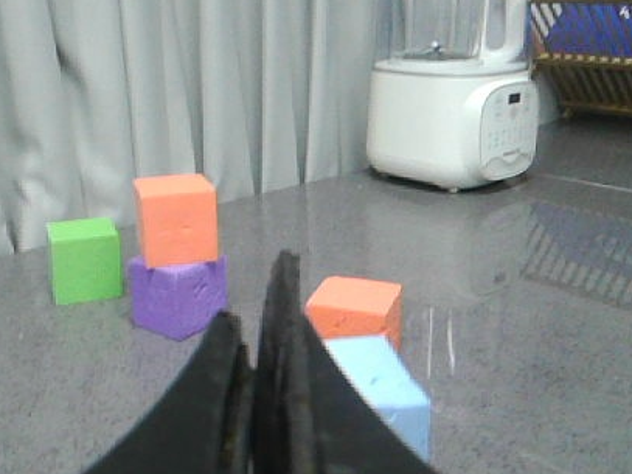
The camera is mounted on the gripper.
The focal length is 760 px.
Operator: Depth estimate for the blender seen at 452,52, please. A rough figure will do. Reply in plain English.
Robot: The distance from the camera to the blender seen at 452,52 is 1072 millimeters.
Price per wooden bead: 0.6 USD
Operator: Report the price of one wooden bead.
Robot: 0.6 USD
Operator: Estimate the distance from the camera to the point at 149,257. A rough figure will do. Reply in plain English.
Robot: The point at 149,257 is at a depth of 610 millimeters.
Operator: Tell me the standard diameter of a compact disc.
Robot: A standard compact disc is 12 centimeters in diameter.
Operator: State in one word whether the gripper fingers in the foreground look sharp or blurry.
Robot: Blurry
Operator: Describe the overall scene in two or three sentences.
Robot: Several colorful cubes sit on a dark, speckled, glossy surface, with one stacked on top of another. A white kitchen appliance with a clear container stands in the background near a pale grey curtain. Dark gripper fingers reach into the view from the bottom.
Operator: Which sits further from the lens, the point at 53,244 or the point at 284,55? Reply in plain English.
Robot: Comparing the point at 53,244 and the point at 284,55, the more distant object is the point at 284,55.
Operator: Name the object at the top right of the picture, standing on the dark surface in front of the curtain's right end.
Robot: It is a white blender-like kitchen appliance.
